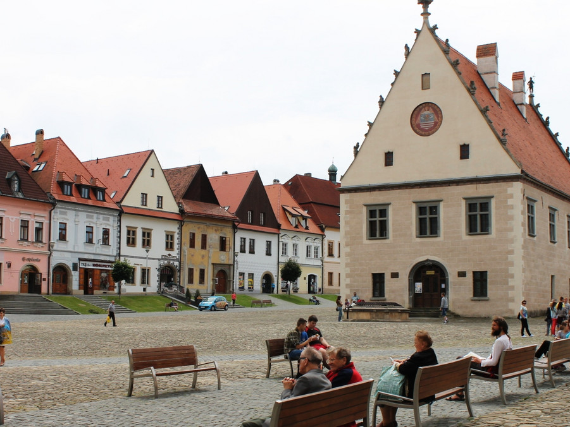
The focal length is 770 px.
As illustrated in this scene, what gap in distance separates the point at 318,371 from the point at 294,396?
109cm

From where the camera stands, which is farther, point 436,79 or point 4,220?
point 4,220

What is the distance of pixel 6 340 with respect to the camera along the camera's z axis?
21.2m

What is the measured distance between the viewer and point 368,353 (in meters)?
22.4

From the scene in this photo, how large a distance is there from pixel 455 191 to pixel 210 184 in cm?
4051

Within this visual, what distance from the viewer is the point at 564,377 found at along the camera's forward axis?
1572 cm

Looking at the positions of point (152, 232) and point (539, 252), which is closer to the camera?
point (539, 252)

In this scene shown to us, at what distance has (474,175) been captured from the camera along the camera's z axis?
41.0 metres

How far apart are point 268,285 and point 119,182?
20325mm

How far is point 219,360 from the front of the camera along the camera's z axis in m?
20.9

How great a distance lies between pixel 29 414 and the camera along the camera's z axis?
12.1m

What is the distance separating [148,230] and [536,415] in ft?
186

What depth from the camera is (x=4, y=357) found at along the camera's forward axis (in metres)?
22.1

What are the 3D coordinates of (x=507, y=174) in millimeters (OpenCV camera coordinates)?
(11587, -2024, 39948)

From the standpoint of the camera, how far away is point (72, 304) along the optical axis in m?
52.3

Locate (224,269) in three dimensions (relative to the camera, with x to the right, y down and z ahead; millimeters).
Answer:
(-5746, 5299, 72777)

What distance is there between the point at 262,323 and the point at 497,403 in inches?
982

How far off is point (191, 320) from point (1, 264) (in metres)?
19.7

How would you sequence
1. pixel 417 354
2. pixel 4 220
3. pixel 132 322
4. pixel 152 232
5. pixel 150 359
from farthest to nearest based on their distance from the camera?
pixel 152 232 > pixel 4 220 > pixel 132 322 > pixel 150 359 > pixel 417 354

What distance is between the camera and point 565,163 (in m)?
55.3

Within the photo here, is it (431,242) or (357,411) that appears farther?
(431,242)

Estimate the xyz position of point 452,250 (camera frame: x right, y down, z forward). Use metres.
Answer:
(8.96, 1.98, 41.18)

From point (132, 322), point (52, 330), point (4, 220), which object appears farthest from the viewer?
point (4, 220)
